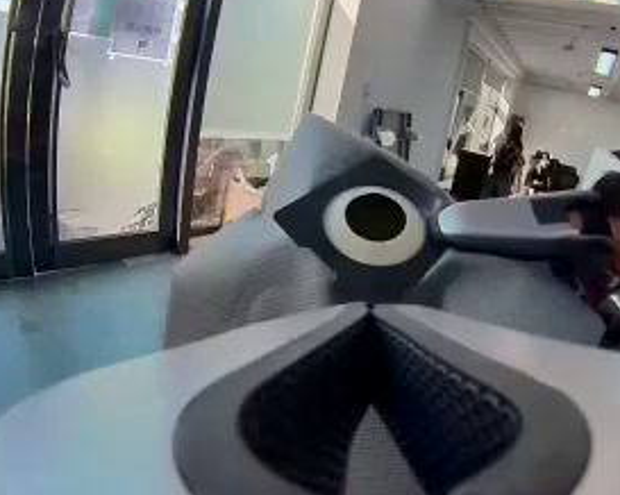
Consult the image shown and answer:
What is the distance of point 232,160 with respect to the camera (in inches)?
88.62

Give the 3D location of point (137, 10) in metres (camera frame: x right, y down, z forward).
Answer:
(-0.901, -1.088, 1.367)

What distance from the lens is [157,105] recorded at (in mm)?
1700

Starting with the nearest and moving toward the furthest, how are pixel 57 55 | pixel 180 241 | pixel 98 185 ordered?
1. pixel 57 55
2. pixel 98 185
3. pixel 180 241

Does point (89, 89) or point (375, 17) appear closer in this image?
point (89, 89)

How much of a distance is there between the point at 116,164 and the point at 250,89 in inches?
38.07

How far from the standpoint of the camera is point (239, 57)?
76.38 inches

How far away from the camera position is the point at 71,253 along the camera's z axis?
170.2cm

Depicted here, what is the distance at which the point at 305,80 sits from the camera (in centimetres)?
239.0

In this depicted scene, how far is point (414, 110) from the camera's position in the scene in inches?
123.36

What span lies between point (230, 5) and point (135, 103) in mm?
806

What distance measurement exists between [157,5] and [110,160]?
0.824 meters

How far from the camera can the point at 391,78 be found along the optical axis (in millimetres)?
2654

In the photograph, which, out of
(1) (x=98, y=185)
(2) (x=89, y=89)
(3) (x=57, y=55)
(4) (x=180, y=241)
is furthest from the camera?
(4) (x=180, y=241)

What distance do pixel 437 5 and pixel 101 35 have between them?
9.758ft

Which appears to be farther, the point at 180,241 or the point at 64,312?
the point at 180,241

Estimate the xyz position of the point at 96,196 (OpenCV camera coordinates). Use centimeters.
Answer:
(-111.6, -21.2, 170.1)

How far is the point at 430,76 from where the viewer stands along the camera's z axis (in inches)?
121.12

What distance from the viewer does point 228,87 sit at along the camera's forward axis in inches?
78.45

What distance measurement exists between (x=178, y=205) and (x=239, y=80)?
86.5 centimetres

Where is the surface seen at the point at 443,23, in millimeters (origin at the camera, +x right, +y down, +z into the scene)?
(1360, -2277, 2860)

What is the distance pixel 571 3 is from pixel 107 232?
12.552 ft

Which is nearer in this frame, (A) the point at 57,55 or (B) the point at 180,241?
(A) the point at 57,55
